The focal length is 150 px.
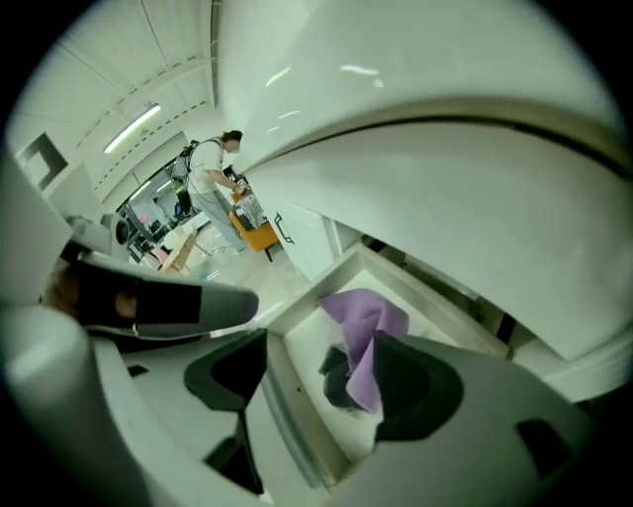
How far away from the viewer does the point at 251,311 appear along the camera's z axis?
92 mm

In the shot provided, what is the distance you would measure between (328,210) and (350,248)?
9.0cm

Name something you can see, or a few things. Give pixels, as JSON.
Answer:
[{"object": "open white drawer", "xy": [296, 417]}, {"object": "purple cloth", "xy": [368, 315]}]

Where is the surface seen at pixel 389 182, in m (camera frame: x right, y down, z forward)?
(0.046, -0.048, 0.087)

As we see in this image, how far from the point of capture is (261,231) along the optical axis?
1104mm

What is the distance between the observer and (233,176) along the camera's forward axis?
312.3 centimetres

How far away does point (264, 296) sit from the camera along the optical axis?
1.051 meters

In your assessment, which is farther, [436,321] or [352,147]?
[436,321]

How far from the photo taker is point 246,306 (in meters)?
0.088

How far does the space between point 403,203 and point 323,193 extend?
101 mm

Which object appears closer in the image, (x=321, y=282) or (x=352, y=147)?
(x=352, y=147)

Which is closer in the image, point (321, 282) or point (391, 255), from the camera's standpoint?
point (321, 282)

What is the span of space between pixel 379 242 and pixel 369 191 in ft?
0.714

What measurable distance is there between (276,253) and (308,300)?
1.210m

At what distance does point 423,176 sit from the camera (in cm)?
6.4

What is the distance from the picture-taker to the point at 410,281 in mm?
172

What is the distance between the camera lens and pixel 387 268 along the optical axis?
199 mm

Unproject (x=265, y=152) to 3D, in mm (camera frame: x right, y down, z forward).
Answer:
(-57, -112, 139)
